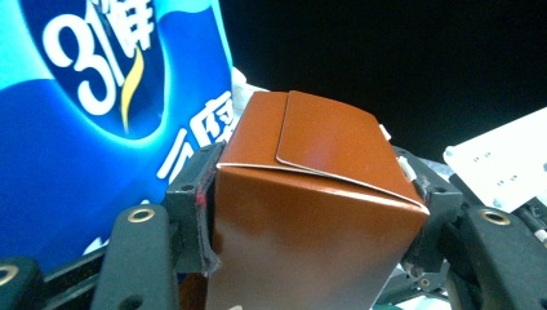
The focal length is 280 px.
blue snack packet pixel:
(x=97, y=97)
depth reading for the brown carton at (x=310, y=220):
75 millimeters
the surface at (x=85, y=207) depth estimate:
78 millimeters
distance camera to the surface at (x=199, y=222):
76 millimeters
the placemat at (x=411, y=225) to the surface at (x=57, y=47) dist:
Not in this picture
